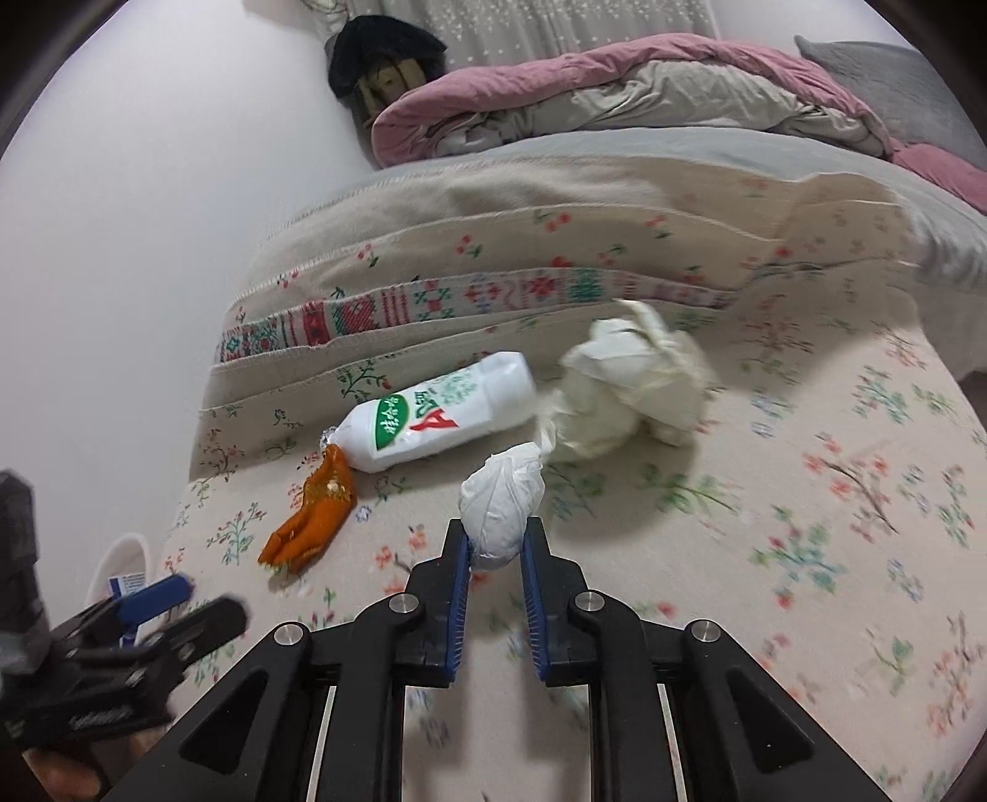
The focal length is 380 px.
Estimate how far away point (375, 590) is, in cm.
15.0
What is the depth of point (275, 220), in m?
1.021
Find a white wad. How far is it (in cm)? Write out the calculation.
Location: (503, 505)
Edges: (496, 454), (509, 561)
Size in the image = sqrt((509 - 496)**2 + (561 - 454)**2) = 108 px
Physical size ~ 3.6 cm
Distance = focal length * physical size / size in the image = 380 * 3.6 / 108 = 12.7 cm
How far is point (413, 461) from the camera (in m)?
0.193
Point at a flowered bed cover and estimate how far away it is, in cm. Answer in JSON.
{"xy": [802, 493], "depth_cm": 12.2}
